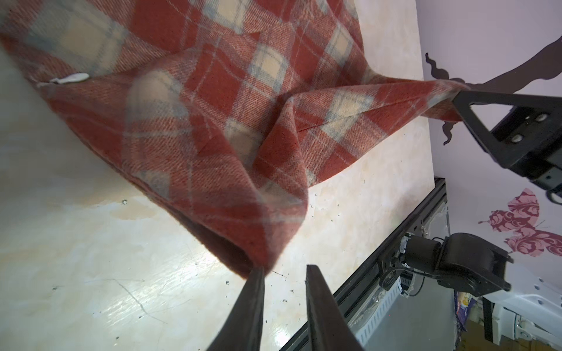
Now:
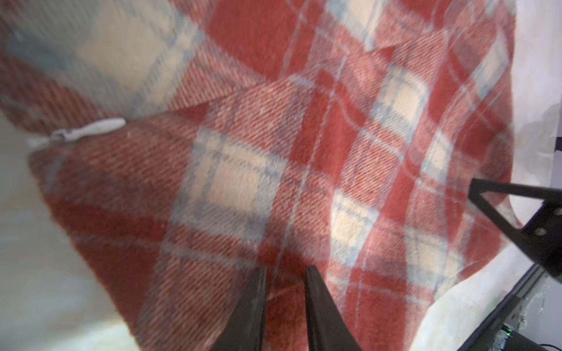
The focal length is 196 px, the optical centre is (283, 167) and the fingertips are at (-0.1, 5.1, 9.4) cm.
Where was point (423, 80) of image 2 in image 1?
[279, 53]
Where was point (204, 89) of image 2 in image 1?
[133, 60]
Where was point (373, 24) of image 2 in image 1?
[239, 19]
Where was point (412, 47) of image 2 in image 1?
[271, 32]
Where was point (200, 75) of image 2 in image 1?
[129, 53]
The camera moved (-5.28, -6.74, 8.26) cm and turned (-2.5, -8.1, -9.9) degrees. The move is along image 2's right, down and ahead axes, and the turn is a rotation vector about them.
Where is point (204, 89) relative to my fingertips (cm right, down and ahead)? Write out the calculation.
Same point in image 1: (133, 60)
Lens distortion: small, but non-square pixels can throw off triangulation
Depth by eye ≈ 8.5 cm
Right of the camera ≈ -3.5 cm
Down from the camera ≈ -3.2 cm
From the fingertips = (right, down, depth) - fingertips = (-3.5, -3.2, 8.5) - (-0.1, 5.1, 9.4) = (-3.4, -8.3, -0.9) cm
Between the fingers? no
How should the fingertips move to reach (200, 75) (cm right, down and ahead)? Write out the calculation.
Same point in image 1: (129, 53)
Lens distortion: small, but non-square pixels can throw off triangulation
Depth by eye ≈ 8.4 cm
Right of the camera ≈ -3.6 cm
Down from the camera ≈ -3.7 cm
From the fingertips = (right, down, depth) - fingertips = (-3.6, -3.7, 8.4) - (-0.1, 5.1, 9.4) = (-3.5, -8.8, -1.0) cm
Between the fingers? no
